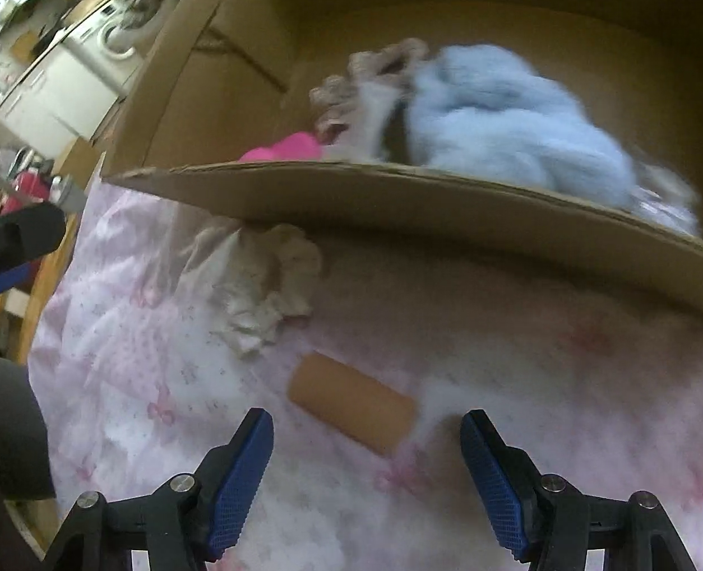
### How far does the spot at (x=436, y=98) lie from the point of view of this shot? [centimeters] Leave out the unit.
12.2

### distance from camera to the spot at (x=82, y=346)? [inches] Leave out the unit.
7.5

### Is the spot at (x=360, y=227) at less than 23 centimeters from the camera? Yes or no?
yes

